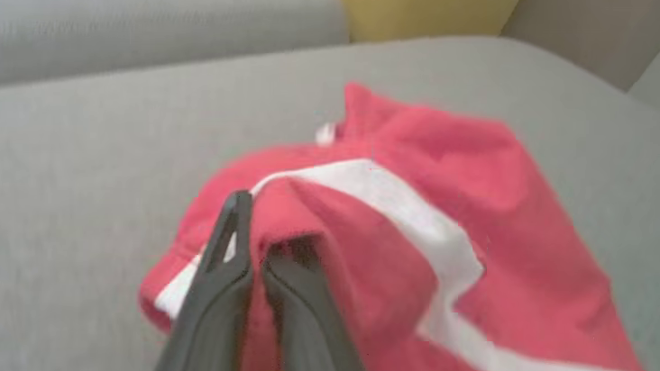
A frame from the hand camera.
**delta depth point column 610, row 149 vs point column 54, row 173 (millimeters)?**
204 millimeters

**Compute the depth of point column 469, row 161 in camera coordinates. In millimeters, please.**
234 millimeters

**From where this photo was taken, how far away is point column 68, row 236 (millimeters)?**
195 millimeters

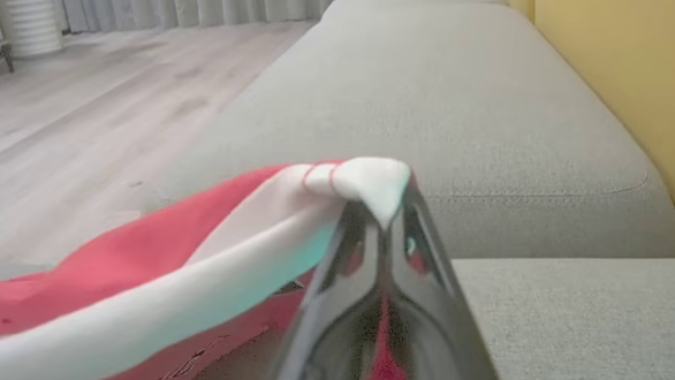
**delta depth point column 194, row 17 vs point column 44, row 15 (millimeters)?**
616 millimeters

**Compute the depth of point column 148, row 319 in camera coordinates. In millimeters, please.**
115 millimeters

**From where this photo was taken, how far away is point column 298, row 248 (millimeters)?**
107 millimeters

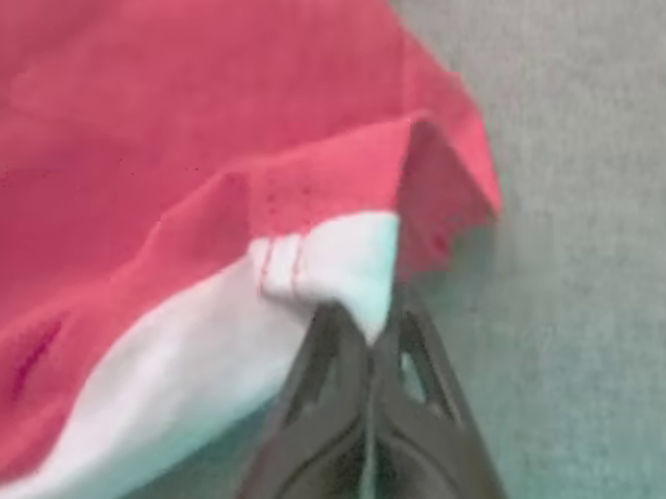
**Compute the depth of point column 548, row 343 in camera coordinates. In millimeters, please.**
125 millimeters

**From where this photo was taken, how far away is point column 83, row 113 (millimeters)?**
118 millimeters

